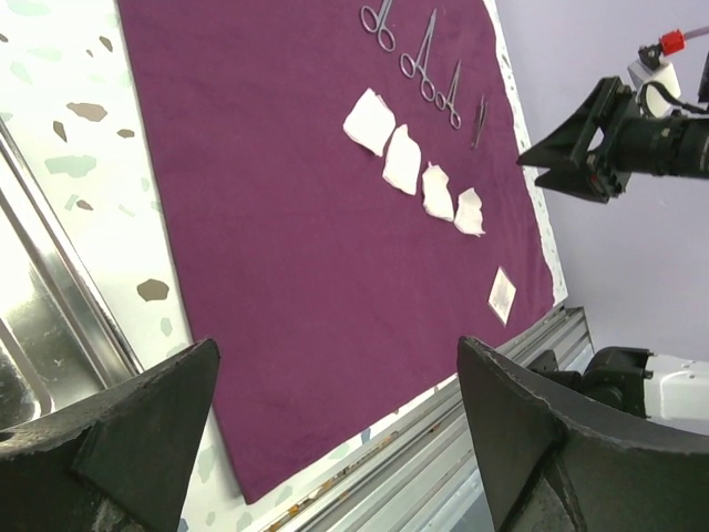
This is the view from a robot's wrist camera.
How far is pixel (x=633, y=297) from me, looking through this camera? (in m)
0.758
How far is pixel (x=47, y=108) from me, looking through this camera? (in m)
0.242
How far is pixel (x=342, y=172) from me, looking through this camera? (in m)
0.405
